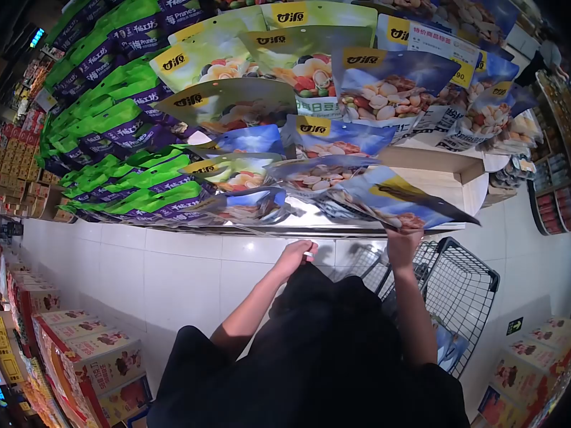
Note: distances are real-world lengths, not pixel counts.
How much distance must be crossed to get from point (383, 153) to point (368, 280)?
0.975 m

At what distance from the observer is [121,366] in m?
1.003

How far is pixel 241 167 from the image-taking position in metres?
0.447

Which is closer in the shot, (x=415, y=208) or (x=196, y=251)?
(x=415, y=208)

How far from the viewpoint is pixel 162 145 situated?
496 mm

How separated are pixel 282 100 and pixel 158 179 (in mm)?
357

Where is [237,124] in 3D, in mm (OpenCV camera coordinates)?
(-92, -173, 393)

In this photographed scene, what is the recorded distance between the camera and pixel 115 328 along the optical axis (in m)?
1.368

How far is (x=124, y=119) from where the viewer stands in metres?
0.360

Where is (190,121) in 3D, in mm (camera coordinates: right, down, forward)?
(-170, -171, 347)

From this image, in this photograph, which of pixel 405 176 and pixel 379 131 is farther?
pixel 405 176

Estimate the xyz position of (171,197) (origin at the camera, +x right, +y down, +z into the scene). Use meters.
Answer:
(-0.258, -0.039, 0.452)

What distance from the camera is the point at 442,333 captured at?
1.754 ft

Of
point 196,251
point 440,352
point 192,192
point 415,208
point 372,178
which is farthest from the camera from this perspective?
point 196,251

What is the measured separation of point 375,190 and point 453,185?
0.587 metres

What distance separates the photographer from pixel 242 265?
1.454 metres

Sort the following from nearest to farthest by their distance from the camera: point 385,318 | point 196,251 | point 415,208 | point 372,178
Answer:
point 372,178
point 415,208
point 385,318
point 196,251

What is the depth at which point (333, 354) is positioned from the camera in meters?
0.321

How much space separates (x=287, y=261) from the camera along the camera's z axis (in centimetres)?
48.5

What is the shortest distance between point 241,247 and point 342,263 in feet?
2.213

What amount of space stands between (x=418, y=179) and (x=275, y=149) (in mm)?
438

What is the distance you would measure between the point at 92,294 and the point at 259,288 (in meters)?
2.319

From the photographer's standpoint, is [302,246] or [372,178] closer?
[372,178]
